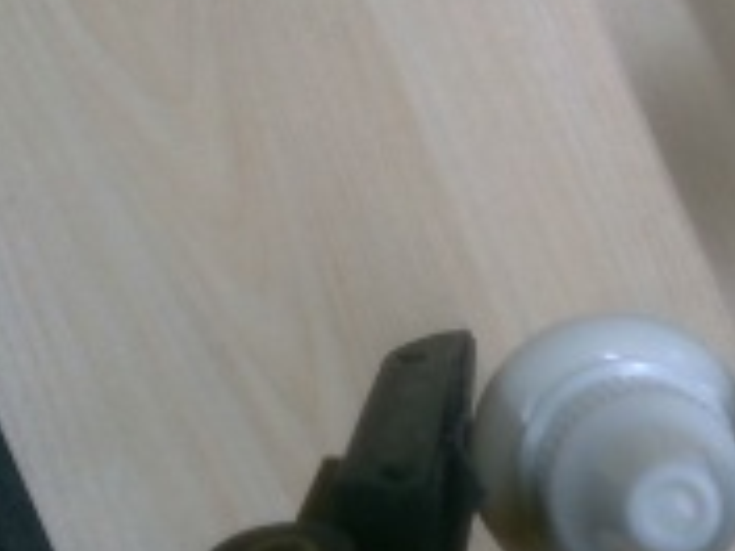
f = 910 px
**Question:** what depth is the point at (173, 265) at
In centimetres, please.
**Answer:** approximately 20.9 centimeters

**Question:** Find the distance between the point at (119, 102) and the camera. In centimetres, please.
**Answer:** approximately 21.4 centimeters

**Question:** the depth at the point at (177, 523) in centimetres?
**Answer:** approximately 20.4 centimeters

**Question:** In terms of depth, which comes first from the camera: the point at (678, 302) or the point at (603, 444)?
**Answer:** the point at (603, 444)

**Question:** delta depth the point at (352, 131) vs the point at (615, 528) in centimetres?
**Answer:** approximately 13.6 centimeters

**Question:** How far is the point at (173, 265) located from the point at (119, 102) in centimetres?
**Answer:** approximately 3.8 centimeters

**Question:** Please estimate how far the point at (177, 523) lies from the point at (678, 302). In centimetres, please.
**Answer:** approximately 12.2 centimeters

